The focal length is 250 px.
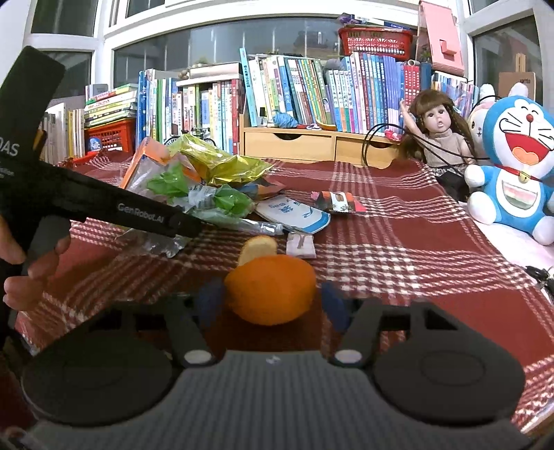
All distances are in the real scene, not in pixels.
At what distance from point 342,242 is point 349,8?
0.828 m

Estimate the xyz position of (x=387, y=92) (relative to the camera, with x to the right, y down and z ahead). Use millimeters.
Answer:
(307, -345, 588)

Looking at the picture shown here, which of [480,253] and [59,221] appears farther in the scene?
[480,253]

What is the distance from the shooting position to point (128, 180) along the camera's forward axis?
268 mm

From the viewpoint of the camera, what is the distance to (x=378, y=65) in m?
0.563

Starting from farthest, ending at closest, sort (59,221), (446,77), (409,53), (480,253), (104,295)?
(409,53), (446,77), (480,253), (104,295), (59,221)

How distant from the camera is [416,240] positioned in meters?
0.262

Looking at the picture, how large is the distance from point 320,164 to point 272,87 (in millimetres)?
277

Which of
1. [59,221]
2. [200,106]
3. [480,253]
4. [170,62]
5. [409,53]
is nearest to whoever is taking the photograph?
[59,221]

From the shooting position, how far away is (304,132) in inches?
25.40

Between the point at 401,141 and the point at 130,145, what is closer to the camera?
the point at 401,141

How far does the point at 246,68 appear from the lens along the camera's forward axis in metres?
0.645

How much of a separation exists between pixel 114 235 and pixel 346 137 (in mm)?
573

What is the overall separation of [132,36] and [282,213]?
108.8 cm

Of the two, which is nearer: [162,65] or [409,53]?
[409,53]

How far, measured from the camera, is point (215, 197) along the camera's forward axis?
250 millimetres

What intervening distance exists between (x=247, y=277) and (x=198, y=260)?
0.111 meters

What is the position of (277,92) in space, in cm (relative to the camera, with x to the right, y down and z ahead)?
(1.2, -36.4, 67.1)

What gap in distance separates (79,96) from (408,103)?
4.006ft

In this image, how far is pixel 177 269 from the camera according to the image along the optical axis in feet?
0.692

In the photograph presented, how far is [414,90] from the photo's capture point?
557mm

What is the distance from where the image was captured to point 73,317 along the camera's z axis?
14.6cm

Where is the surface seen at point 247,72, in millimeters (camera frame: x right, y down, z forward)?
(-75, -423, 650)
